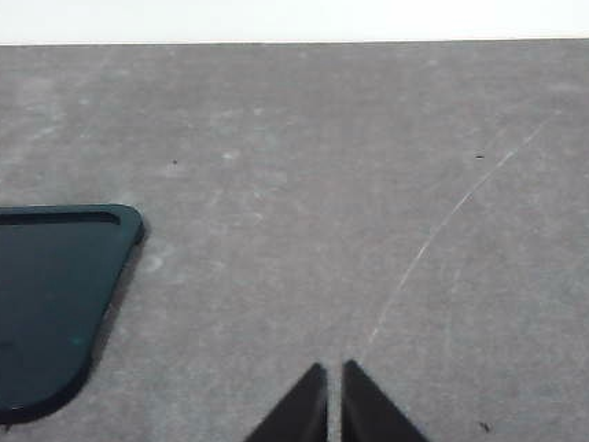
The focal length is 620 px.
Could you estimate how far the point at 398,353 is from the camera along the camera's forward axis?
0.944 ft

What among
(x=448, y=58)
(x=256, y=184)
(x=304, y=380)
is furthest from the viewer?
(x=448, y=58)

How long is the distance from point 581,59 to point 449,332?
0.463m

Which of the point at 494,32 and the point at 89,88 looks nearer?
the point at 89,88

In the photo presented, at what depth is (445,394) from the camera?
0.265 m

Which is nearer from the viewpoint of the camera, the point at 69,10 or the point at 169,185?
the point at 169,185

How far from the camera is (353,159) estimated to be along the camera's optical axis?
0.457 metres

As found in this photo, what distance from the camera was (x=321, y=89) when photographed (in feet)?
1.900

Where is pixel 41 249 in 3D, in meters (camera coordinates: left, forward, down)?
(0.144, 0.363, 0.016)

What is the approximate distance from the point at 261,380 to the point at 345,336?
0.047 meters

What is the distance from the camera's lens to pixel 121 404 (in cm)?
26.9

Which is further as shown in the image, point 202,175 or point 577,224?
point 202,175

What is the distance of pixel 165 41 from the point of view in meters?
0.691

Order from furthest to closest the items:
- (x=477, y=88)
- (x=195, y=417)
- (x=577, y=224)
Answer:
(x=477, y=88), (x=577, y=224), (x=195, y=417)

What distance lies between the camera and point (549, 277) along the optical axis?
332mm

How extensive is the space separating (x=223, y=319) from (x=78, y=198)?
6.42 inches

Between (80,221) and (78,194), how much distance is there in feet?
0.138

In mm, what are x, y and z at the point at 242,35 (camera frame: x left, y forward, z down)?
(56, 683, -202)

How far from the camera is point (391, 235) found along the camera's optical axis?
37.2cm

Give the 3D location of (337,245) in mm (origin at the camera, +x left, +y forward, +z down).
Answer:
(-25, 365, 14)

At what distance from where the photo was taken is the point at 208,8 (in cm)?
67.0

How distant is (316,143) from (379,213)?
0.110 meters

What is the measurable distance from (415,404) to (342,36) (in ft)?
1.664
